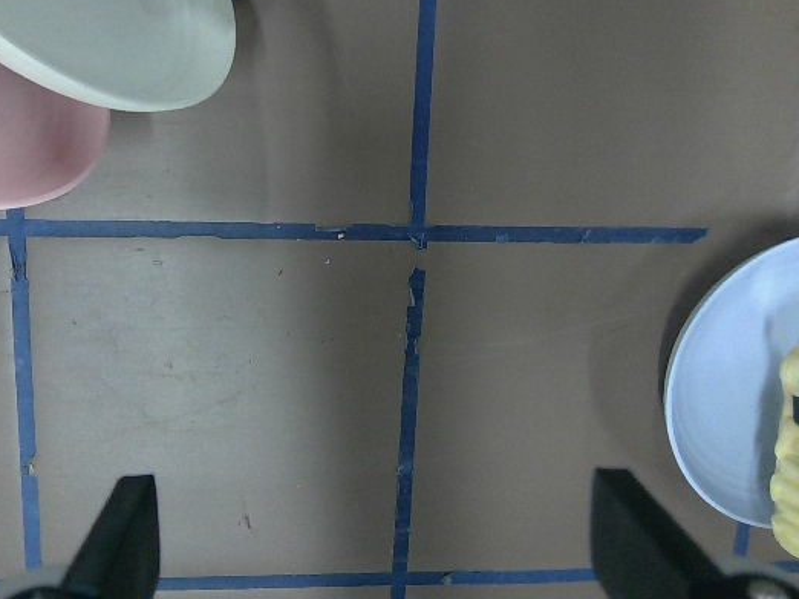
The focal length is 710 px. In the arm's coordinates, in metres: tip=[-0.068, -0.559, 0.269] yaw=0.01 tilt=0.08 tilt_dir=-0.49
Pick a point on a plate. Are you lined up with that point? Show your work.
Plate: pixel (723, 396)
Going straight down, the gripper lands at: (303, 259)
Offset right in the image ≈ 0.278 m
Offset up in the image ≈ -0.102 m
Image right, in the arm's axes = (cos(yaw), sin(yaw)) = (cos(0.01), sin(0.01)) = (1.000, 0.010)
Image up, in the arm's axes = (-sin(yaw), cos(yaw)) = (-0.010, 1.000)
Move = offset right × image right + offset up × image up = 0.278 × (1.000, 0.010) + (-0.102) × (-0.010, 1.000) = (0.279, -0.099) m
Target = tip + move = (-0.068, -0.559) + (0.279, -0.099) = (0.211, -0.658) m
Length of the move = √(0.279² + (-0.099)²) = 0.296 m
Lined up (within 0.02 m)? 0.296 ≥ 0.02, so no
